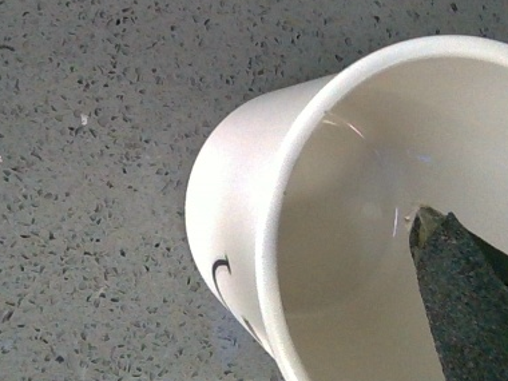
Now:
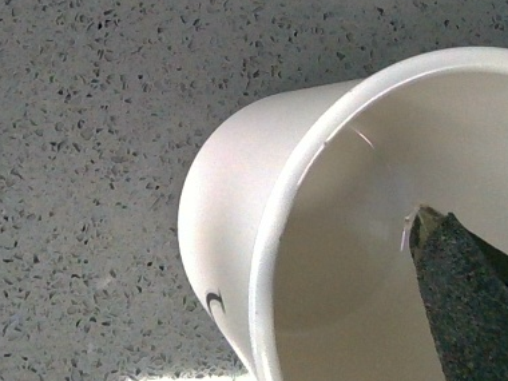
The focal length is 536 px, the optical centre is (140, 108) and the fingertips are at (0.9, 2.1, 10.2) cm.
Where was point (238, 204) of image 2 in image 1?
[242, 181]
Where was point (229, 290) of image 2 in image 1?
[236, 262]
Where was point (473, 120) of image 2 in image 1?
[458, 111]
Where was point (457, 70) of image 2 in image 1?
[441, 55]
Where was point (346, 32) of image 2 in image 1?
[345, 37]
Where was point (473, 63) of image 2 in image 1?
[456, 49]
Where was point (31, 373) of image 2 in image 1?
[42, 344]
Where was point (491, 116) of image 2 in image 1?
[473, 105]
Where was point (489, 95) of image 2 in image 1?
[474, 86]
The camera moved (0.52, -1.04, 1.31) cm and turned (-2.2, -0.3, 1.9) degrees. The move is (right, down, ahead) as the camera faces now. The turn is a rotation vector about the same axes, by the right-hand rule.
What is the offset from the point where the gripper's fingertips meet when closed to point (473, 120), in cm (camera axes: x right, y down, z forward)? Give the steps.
In image 1: (458, 111)
Lens distortion: small
Without the rotation = (458, 111) rotated by (2.2, 0.3, -1.9) degrees = (462, 80)
Disparity in y = 80 - 120 = -40 px
Pixels from centre = 80 - 108 = -28 px
Depth = (focal length * move down - pixels from centre * move ahead) / disparity = (536 * (-1.04) - (-28) * 1.31) / (-40) = (-557.44 - (-36.68)) / (-40) = -520.76 / (-40) = 13.0 cm
Right of the camera = (x - centre x) * depth / focal length = (473 - 140) * 13.0 / 536 = 8.1 cm
Down from the camera = (y - centre y) * depth / focal length = (120 - 108) * 13.0 / 536 = 0.3 cm
Offset = (right, down, depth) - fingertips = (8.1, 0.3, 13.0) - (0.9, 2.1, 10.2) = (7.2, -1.8, 2.8) cm
Would the fingertips close on that exact spot? no
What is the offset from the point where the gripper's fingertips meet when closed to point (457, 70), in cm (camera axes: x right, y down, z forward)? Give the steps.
In image 1: (441, 55)
Lens distortion: small
Without the rotation = (441, 55) rotated by (2.2, 0.3, -1.9) degrees = (444, 24)
Disparity in y = 24 - 70 = -46 px
Pixels from centre = 24 - 108 = -84 px
Depth = (focal length * move down - pixels from centre * move ahead) / disparity = (536 * (-1.04) - (-84) * 1.31) / (-46) = (-557.44 - (-110.04)) / (-46) = -447.4 / (-46) = 9.7 cm
Right of the camera = (x - centre x) * depth / focal length = (457 - 140) * 9.7 / 536 = 5.7 cm
Down from the camera = (y - centre y) * depth / focal length = (70 - 108) * 9.7 / 536 = -0.7 cm
Offset = (right, down, depth) - fingertips = (5.7, -0.7, 9.7) - (0.9, 2.1, 10.2) = (4.8, -2.8, -0.5) cm
Would the fingertips close on that exact spot? no
